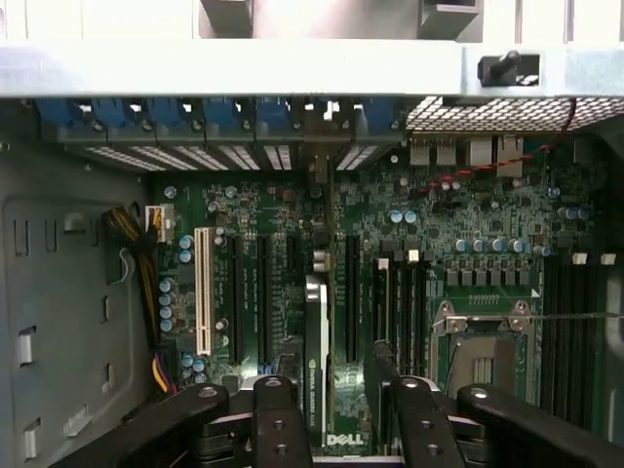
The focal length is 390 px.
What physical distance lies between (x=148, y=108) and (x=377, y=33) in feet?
0.661

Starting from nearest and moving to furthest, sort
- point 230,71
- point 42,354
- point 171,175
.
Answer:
1. point 230,71
2. point 42,354
3. point 171,175

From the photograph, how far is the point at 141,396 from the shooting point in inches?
9.98

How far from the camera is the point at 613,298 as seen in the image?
0.276m

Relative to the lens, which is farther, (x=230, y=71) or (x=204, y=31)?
(x=204, y=31)

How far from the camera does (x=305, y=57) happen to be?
116mm

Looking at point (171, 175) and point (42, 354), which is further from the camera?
point (171, 175)

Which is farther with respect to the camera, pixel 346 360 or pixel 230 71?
pixel 346 360

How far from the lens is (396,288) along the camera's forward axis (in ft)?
0.882

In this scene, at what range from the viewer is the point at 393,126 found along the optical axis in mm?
159

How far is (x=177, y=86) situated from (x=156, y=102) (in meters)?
0.033

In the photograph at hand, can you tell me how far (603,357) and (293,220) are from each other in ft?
0.814

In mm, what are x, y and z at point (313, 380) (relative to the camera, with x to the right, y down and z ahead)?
(1, 72, 194)

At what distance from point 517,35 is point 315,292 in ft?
0.823

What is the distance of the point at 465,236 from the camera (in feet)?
0.895

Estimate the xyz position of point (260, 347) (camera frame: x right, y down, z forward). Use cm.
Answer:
(-3.5, 7.7, 27.0)

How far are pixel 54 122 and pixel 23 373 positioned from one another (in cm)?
9.9

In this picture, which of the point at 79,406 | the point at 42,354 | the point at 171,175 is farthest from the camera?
the point at 171,175

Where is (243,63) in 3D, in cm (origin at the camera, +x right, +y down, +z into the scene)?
(-2.1, -5.3, 11.6)

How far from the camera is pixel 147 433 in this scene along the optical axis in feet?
0.267

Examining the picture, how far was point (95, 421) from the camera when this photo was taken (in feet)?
0.650

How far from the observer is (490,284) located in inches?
10.56

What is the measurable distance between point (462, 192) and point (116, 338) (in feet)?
0.801
